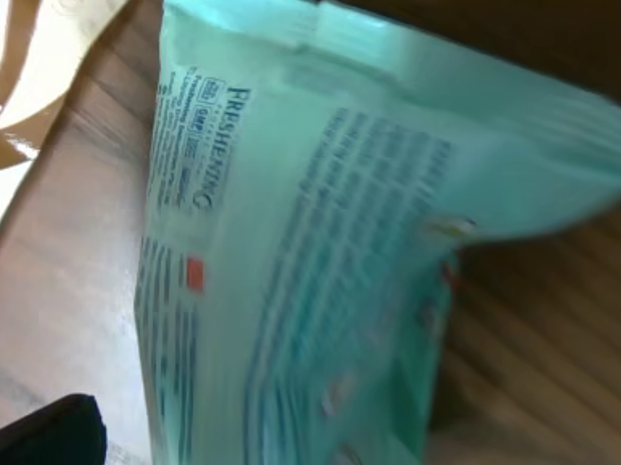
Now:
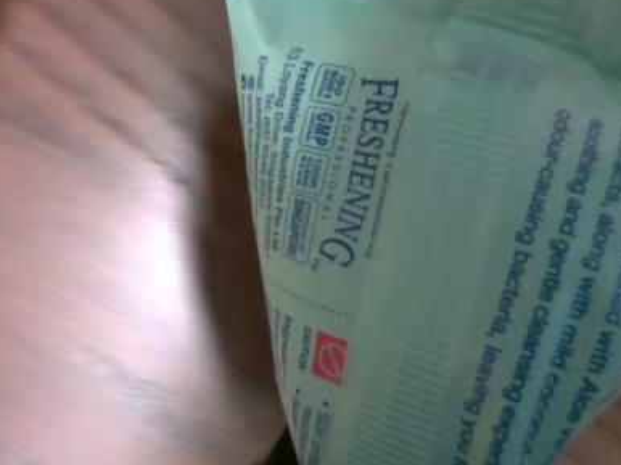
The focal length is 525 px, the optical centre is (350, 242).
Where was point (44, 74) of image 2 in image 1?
[124, 108]
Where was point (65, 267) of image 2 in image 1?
[128, 260]
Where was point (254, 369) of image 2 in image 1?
hidden
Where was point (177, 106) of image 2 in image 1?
hidden
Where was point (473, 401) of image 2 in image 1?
moved
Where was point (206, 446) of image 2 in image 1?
hidden
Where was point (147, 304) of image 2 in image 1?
hidden
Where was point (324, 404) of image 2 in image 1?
moved
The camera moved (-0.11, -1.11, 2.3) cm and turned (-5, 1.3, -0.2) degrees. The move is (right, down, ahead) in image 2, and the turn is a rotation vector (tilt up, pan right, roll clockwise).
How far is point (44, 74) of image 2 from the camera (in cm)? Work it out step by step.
Match in image 1: (124, 108)
Lens distortion: small
Corrected for the turn = (124, 108) rotated by (5, -1.3, 0.2) degrees = (104, 55)
Shift in x = 104 - 44 = 60 px
Pixels from centre = 104 - 350 = -246 px
Depth = (focal length * move right - pixels from centre * move ahead) / shift = (525 * (-0.11) - (-246) * 2.3) / 60 = (-57.75 - (-565.8)) / 60 = 508.05 / 60 = 8.5 cm
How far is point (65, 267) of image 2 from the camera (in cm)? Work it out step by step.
Match in image 1: (128, 260)
Lens distortion: small
Corrected for the turn = (128, 260) rotated by (5, -1.3, 0.2) degrees = (114, 213)
Shift in y = 213 - 267 = -54 px
Pixels from centre = 213 - 242 = -29 px
Depth = (focal length * move down - pixels from centre * move ahead) / shift = (525 * (-1.11) - (-29) * 2.3) / (-54) = (-582.75 - (-66.7)) / (-54) = -516.05 / (-54) = 9.6 cm
